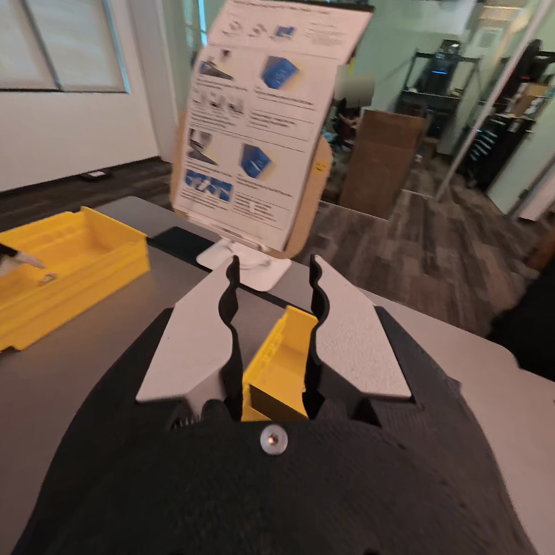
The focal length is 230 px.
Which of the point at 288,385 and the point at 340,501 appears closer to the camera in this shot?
the point at 340,501

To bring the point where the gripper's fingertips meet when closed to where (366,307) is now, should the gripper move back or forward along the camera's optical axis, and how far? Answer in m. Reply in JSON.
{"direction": "back", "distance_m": 0.061}

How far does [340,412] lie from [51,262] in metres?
0.735

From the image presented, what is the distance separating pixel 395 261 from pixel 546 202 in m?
2.539

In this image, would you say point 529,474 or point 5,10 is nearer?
point 529,474

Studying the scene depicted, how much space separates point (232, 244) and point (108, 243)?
12.33 inches

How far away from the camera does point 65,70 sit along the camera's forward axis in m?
2.223

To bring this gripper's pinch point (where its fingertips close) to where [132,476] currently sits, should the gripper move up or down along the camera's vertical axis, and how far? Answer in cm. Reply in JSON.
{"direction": "down", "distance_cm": 5.2}

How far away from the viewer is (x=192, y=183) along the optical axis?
51.1cm

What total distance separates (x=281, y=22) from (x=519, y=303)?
83.2cm

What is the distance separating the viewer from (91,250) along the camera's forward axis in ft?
2.000

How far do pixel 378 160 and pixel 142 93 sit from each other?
2.900 m

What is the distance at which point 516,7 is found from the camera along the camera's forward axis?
151.15 inches

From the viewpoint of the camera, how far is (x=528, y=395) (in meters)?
0.454

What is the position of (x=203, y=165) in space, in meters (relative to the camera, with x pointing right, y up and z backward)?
(-0.156, 0.235, -0.490)

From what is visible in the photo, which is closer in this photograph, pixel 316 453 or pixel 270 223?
pixel 316 453

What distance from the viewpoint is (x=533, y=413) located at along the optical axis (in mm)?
427

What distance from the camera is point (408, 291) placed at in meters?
1.747

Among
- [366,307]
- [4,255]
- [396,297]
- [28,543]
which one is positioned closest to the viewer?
[28,543]

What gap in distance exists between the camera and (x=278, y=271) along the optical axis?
63.1cm

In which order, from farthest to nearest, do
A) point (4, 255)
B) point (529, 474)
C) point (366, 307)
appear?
1. point (4, 255)
2. point (529, 474)
3. point (366, 307)

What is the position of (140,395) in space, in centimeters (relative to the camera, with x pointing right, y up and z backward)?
(-3.7, -3.2, -6.2)

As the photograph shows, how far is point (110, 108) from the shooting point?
2591 mm

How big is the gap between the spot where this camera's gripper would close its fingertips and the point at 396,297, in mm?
1763

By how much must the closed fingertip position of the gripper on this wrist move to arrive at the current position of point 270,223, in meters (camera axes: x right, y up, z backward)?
(-0.012, 0.094, -0.310)

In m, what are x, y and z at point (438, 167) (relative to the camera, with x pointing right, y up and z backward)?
(3.266, 2.219, -4.710)

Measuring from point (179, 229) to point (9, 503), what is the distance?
2.038ft
